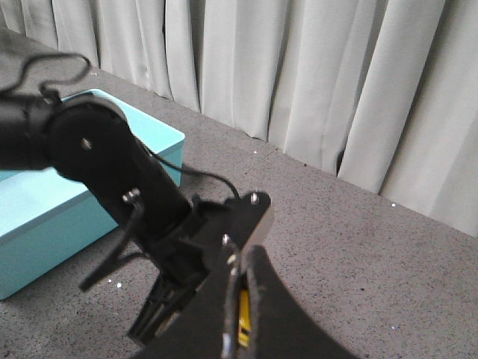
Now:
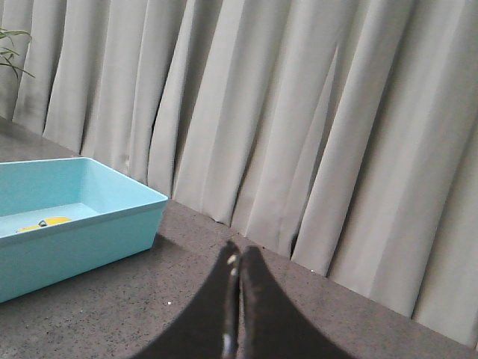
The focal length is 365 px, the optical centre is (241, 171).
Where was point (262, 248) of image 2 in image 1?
[304, 166]
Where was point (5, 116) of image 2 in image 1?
[18, 30]
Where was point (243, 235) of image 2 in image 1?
[282, 151]
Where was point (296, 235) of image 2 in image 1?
[341, 151]
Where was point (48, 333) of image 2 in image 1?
[78, 313]
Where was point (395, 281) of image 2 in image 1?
[464, 201]
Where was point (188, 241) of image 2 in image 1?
[220, 171]
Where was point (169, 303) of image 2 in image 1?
hidden
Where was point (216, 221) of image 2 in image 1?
[251, 136]
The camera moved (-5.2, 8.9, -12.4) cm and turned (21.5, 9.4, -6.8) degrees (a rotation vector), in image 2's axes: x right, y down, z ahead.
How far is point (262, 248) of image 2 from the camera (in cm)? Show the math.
Same point in image 1: (304, 166)
Lens distortion: small
Without the rotation = (304, 166) rotated by (-21.5, -9.4, 6.8) degrees = (237, 313)
Shift in y = 313 - 248 = 65 px
Pixels from centre = 313 - 171 = 142 px
Depth = (focal length * move down - pixels from centre * move ahead) / shift = (365 * 8.9 - 142 * (-12.4)) / 65 = (3248.5 - (-1760.8)) / 65 = 5009.3 / 65 = 77.1 cm
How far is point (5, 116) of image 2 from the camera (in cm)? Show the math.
Same point in image 1: (18, 30)
Lens distortion: small
Without the rotation = (18, 30) rotated by (-21.5, -9.4, 6.8) degrees = (-38, 137)
Shift in x = -38 - 5 = -43 px
Pixels from centre = -38 - 241 = -279 px
Depth = (focal length * move right - pixels from centre * move ahead) / shift = (365 * (-5.2) - (-279) * (-12.4)) / (-43) = (-1898 - 3459.6) / (-43) = -5357.6 / (-43) = 124.6 cm
